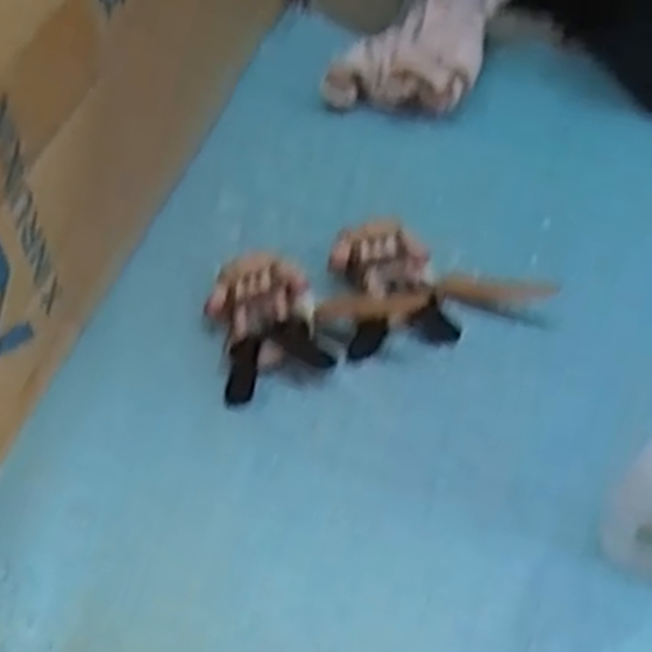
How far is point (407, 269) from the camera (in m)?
0.361
